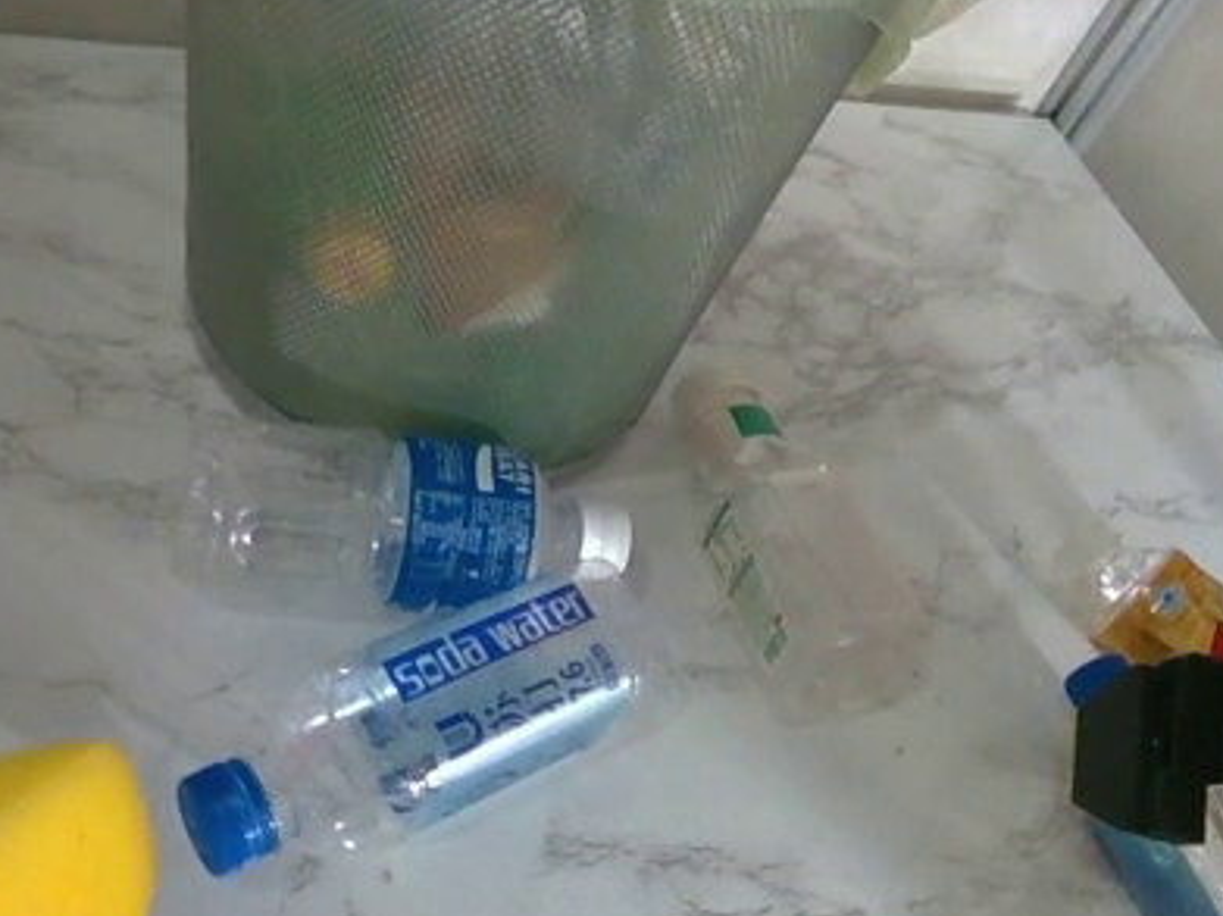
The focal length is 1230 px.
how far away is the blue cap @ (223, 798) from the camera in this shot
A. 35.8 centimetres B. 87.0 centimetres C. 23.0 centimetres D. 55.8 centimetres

A

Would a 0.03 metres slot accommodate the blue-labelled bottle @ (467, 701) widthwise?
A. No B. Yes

A

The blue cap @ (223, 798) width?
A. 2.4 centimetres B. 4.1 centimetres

A

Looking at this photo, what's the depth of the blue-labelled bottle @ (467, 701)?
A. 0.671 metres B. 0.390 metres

B

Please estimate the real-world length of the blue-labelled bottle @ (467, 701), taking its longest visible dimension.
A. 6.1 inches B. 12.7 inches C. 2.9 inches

A

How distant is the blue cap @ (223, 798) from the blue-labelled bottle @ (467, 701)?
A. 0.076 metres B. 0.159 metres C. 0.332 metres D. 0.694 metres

A

